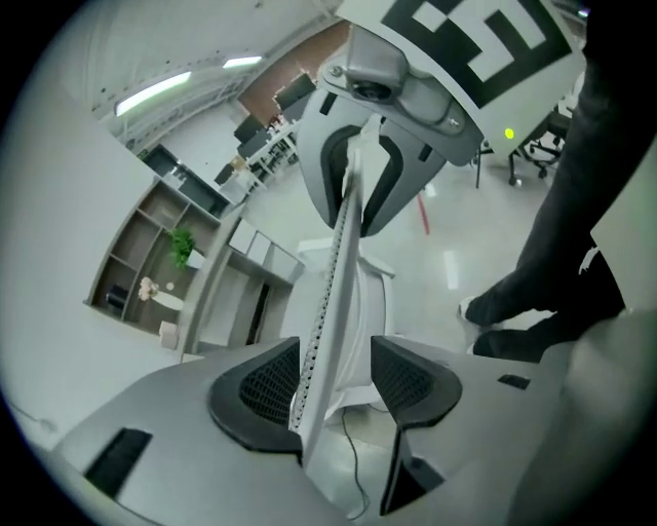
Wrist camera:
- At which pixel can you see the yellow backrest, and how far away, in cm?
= Not in the image
- Quick check: how far is the spot at pixel [449, 314] from the spot at pixel [194, 229], in cm?
= 170.7
- So how far away from us is the spot at pixel [225, 224] in this picture, in cm?
= 92.9
- Say the depth of the thin perforated backrest @ [341, 258]. Report lengths in cm.
= 11.4
